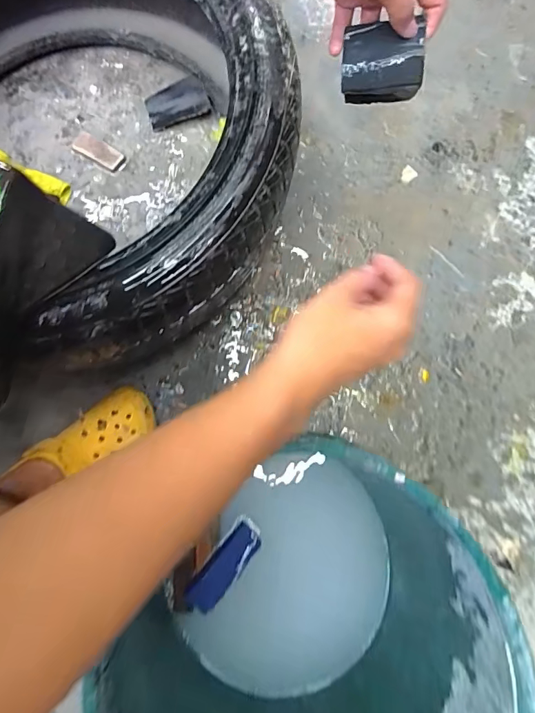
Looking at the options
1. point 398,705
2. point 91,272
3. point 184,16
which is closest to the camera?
point 91,272

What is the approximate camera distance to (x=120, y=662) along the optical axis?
1.308 feet

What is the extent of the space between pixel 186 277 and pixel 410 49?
299mm

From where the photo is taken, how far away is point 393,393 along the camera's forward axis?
709 millimetres

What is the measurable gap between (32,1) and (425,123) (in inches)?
29.57

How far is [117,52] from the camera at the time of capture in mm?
678

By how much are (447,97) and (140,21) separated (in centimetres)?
58.3

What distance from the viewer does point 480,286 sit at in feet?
2.40

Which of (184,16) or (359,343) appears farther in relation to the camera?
(184,16)

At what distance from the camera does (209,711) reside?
0.53 m

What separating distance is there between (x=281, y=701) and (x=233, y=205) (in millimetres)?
538

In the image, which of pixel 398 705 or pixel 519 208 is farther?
pixel 519 208

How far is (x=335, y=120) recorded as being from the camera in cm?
72.9

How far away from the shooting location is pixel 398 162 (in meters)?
0.73

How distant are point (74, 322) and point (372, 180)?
0.56 metres

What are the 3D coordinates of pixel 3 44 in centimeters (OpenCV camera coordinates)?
(-48.3, -57.3, 62.4)

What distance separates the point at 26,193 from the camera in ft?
1.21

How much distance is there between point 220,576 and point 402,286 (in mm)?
415

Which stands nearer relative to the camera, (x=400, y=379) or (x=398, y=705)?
(x=398, y=705)

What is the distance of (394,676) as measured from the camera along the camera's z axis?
54.2cm

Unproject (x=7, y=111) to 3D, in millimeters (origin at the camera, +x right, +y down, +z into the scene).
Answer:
(-486, -460, 665)

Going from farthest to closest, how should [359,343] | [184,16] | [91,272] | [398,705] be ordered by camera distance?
1. [184,16]
2. [398,705]
3. [91,272]
4. [359,343]

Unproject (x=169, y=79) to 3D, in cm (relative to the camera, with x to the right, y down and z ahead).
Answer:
(-18.0, -51.7, 68.0)
